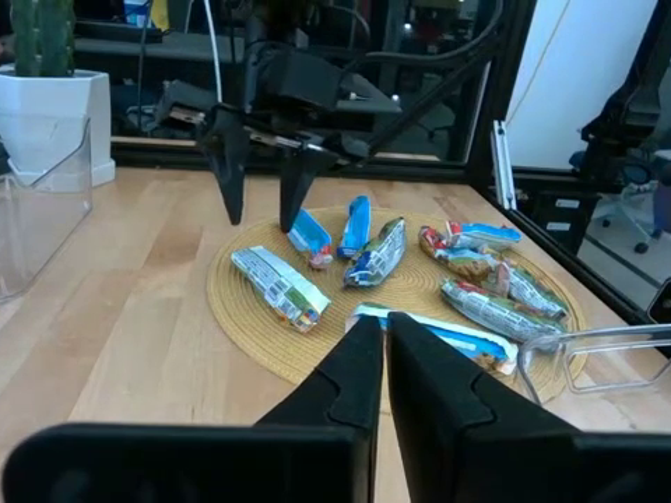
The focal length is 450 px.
> Give me the direct distance from the point at (x=668, y=39) to the point at (x=491, y=102). Report lengths in mm. Return JSON.
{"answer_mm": 273}
> Give me the direct distance from the point at (x=562, y=246) to the point at (x=246, y=375). Report lengths in mm. Return JSON.
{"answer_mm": 460}
> Give me the direct distance from the point at (x=318, y=249) to the point at (x=84, y=206). Report lengths in mm. Return JSON.
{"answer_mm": 294}
> Depth estimate for the point at (x=491, y=102), please. Report lengths in mm. Return JSON.
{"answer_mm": 716}
> From the camera's viewpoint, is the point at (x=246, y=375) closer in than the point at (x=318, y=151)? Return JSON.
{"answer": true}
> The point at (x=84, y=206) — depth? Report lengths in mm. Return JSON.
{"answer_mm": 535}
> The point at (x=562, y=246) or the point at (x=668, y=39): which one is farther away from the camera? Return JSON.
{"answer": "point at (x=668, y=39)"}
> How far into the scene is the point at (x=318, y=249), counting from the camera? Report lengths in mm. Return JSON.
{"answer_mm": 475}
